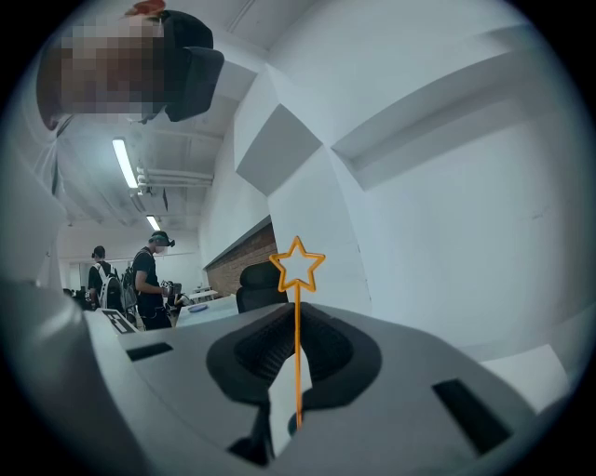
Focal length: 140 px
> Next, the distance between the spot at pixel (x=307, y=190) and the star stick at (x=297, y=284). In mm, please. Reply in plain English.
From the spot at pixel (x=307, y=190) to the star stick at (x=297, y=284) it is 436 mm.
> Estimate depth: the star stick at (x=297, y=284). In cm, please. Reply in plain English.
The star stick at (x=297, y=284) sits 11.6 cm from the camera.
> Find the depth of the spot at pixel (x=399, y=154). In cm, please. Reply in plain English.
Measured from the camera, the spot at pixel (x=399, y=154) is 39.4 cm away.
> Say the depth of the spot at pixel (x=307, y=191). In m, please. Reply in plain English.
The camera sees the spot at pixel (x=307, y=191) at a depth of 0.496 m.
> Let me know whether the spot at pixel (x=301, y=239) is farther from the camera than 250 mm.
yes
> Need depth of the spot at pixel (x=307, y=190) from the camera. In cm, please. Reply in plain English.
The distance from the camera to the spot at pixel (x=307, y=190) is 49.6 cm.
